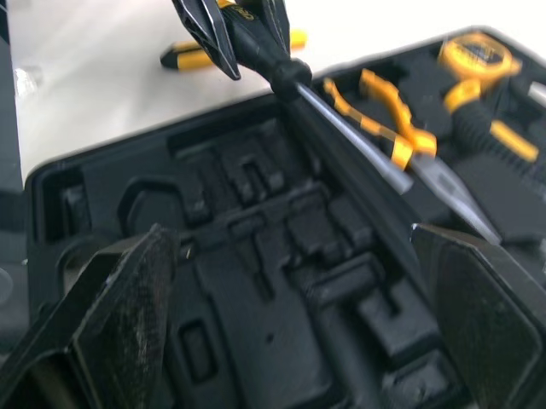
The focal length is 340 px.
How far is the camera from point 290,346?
0.157 meters

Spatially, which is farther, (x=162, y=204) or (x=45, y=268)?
(x=162, y=204)

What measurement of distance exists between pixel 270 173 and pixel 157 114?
0.412 feet

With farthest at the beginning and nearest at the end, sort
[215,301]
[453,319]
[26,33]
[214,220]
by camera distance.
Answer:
[26,33] → [214,220] → [215,301] → [453,319]

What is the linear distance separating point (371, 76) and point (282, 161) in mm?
102

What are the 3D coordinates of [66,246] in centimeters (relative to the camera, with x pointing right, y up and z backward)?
(-11.6, -2.3, -18.6)

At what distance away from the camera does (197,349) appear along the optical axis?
166mm

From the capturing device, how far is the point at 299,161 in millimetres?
222

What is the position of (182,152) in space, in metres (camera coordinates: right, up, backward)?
(-0.066, 0.038, -0.239)

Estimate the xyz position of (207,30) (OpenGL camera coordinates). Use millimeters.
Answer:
(-35, 93, -177)

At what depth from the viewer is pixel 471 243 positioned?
73 mm

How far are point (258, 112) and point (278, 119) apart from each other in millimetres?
16

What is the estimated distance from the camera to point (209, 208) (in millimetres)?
208

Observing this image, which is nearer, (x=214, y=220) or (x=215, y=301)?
(x=215, y=301)

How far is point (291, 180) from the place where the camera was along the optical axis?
0.215 metres

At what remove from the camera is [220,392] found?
15.2cm

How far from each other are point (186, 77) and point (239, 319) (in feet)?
0.764

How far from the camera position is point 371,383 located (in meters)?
0.149

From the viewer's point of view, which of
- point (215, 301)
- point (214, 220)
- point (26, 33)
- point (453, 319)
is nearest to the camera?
point (453, 319)

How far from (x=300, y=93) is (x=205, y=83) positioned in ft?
0.447

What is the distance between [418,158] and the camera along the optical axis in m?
0.208

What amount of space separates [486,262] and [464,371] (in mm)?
27
